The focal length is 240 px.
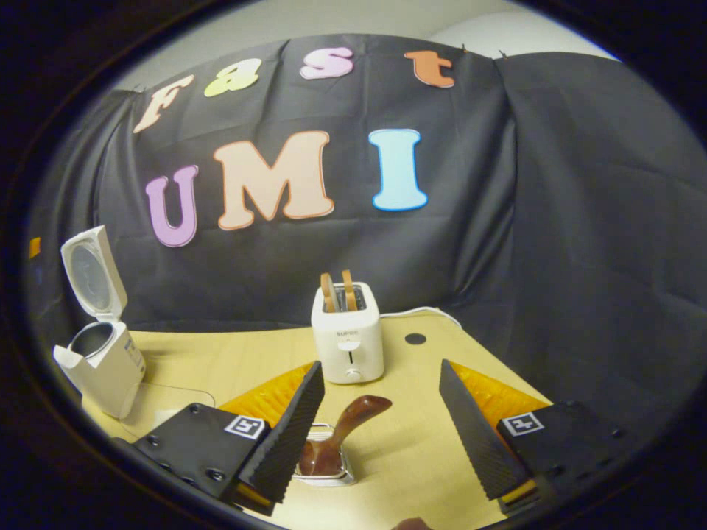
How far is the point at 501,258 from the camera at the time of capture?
733mm

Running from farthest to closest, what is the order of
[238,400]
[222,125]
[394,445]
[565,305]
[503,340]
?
[503,340], [222,125], [565,305], [394,445], [238,400]

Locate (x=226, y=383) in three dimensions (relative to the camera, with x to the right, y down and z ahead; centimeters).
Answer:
(-29.3, 29.1, 41.3)

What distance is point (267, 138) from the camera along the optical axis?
2.106ft

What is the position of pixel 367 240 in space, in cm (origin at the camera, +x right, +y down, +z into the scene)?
(4.1, -8.6, 72.9)

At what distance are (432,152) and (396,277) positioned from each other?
1.601ft

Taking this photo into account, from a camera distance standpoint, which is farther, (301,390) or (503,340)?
(503,340)

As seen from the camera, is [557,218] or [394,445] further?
[557,218]

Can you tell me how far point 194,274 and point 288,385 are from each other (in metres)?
0.81

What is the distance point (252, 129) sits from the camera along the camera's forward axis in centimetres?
62.3

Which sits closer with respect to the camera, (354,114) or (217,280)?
(354,114)

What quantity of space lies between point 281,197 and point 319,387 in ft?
2.23

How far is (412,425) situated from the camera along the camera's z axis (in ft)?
0.98

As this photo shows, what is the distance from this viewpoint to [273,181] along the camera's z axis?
0.68m

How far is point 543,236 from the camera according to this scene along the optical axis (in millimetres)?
597

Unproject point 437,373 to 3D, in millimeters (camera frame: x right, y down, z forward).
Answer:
(164, 252, 419)

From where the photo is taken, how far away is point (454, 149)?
0.67 m

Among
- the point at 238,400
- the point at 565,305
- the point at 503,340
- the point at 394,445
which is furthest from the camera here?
the point at 503,340

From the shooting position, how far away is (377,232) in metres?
0.72

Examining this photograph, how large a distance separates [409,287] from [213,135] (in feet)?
2.96

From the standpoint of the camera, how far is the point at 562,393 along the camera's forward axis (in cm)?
44.5

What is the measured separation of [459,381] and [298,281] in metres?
0.69

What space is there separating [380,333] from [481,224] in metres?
0.56
